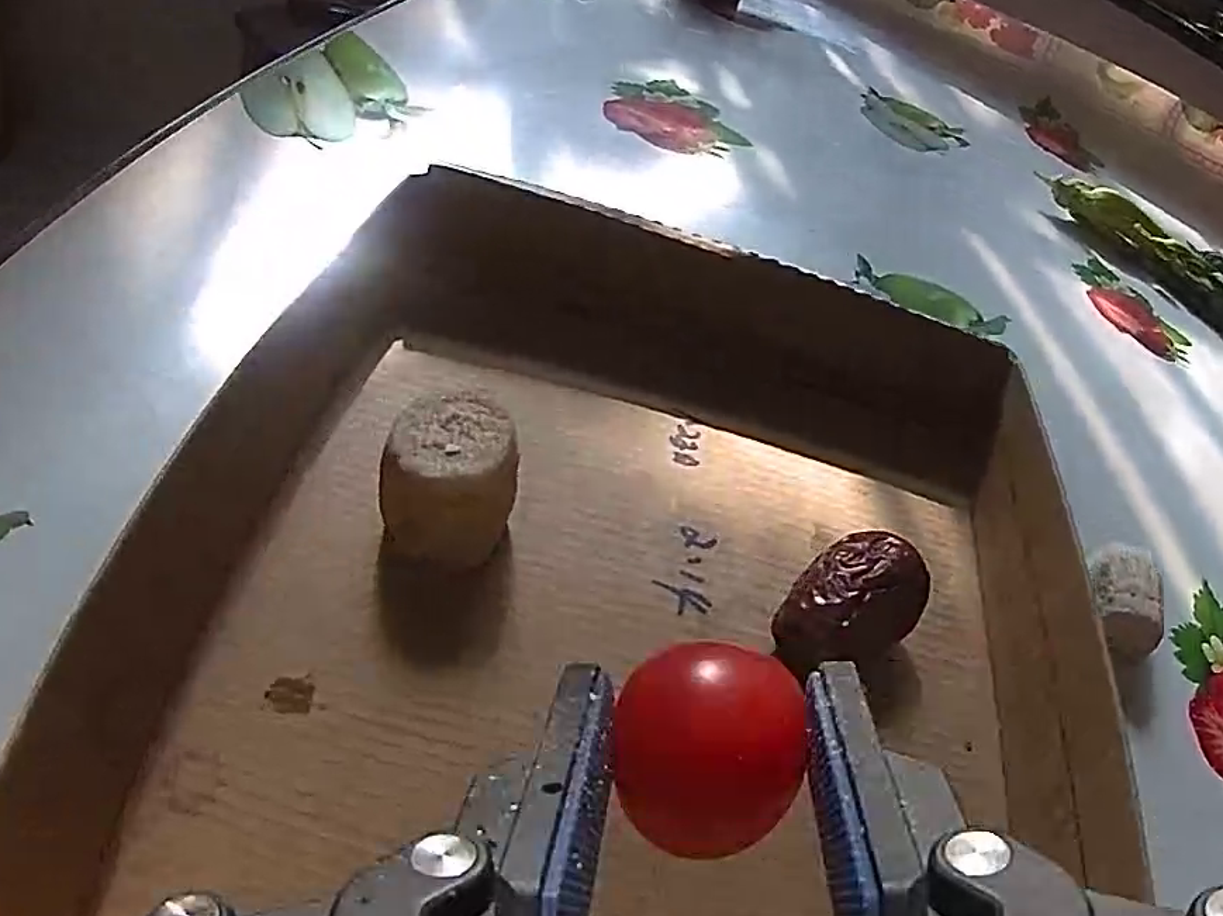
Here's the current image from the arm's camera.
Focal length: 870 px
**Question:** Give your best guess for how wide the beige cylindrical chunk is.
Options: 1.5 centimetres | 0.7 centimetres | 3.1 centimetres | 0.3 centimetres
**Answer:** 3.1 centimetres

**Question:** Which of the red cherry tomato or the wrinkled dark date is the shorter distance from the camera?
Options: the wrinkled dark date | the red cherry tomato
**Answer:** the red cherry tomato

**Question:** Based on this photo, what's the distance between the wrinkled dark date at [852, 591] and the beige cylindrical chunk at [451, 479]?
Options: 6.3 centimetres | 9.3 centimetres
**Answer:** 9.3 centimetres

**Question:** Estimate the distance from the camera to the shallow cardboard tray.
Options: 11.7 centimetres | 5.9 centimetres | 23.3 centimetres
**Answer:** 23.3 centimetres

